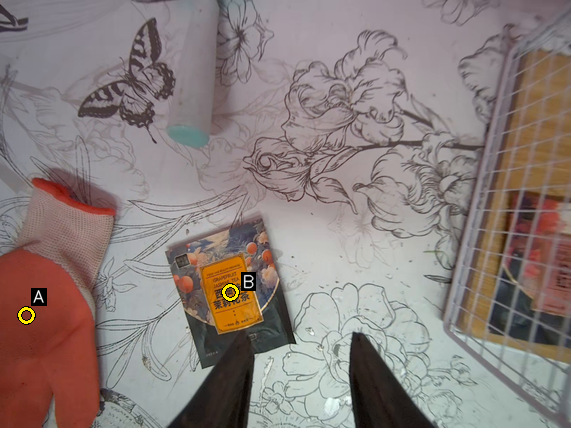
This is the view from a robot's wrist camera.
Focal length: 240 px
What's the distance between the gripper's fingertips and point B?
~10 cm.
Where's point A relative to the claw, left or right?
Left.
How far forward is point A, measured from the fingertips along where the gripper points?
~7 cm.
